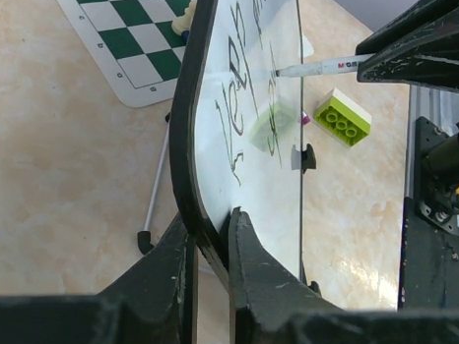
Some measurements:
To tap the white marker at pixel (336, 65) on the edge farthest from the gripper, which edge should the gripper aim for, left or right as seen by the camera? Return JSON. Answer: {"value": "right"}
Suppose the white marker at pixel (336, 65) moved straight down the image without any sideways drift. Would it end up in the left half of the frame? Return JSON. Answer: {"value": "no"}
